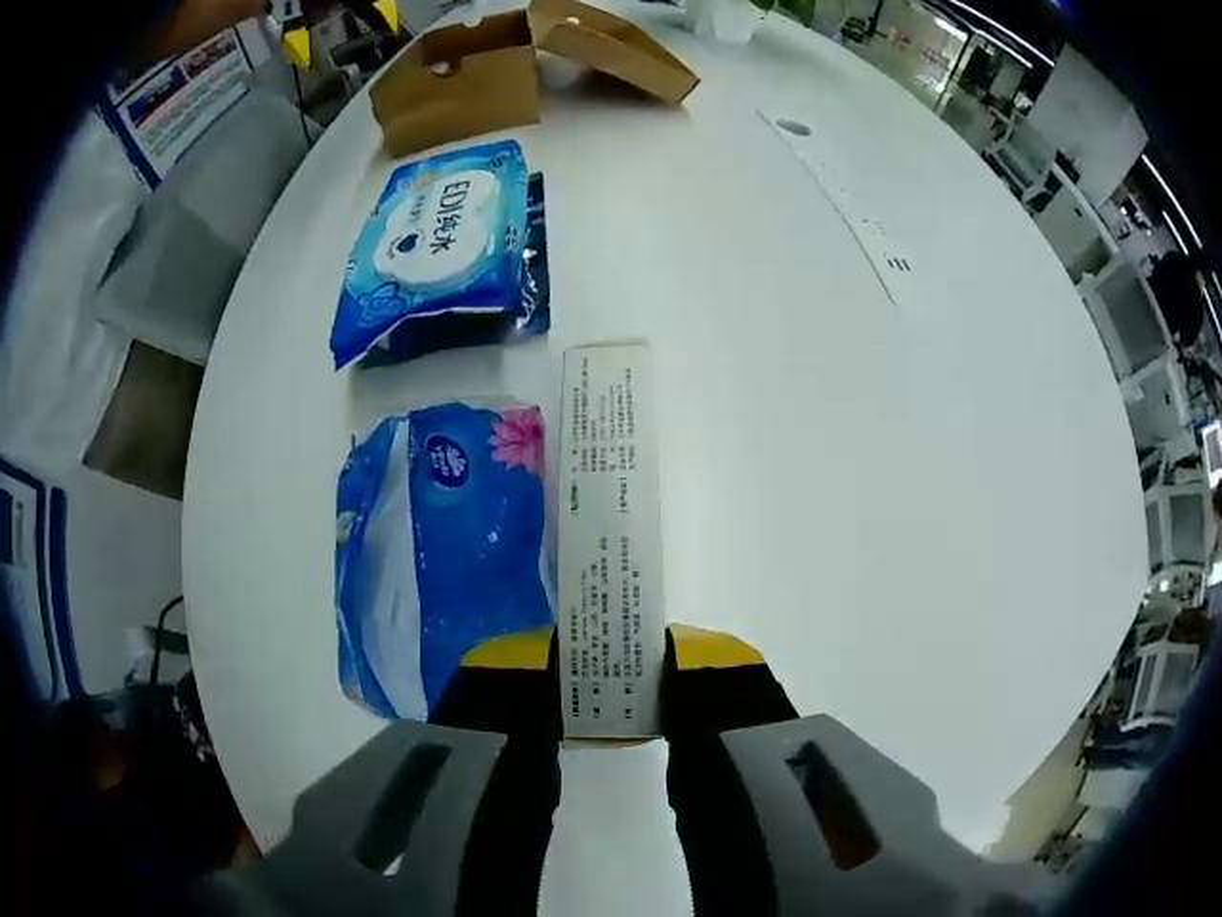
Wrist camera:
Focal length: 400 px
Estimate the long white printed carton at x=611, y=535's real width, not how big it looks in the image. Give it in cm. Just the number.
2.7
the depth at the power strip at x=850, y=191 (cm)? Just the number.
26.5
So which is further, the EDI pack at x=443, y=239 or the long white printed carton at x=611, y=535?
EDI pack
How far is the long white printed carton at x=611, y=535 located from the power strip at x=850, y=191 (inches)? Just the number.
14.8
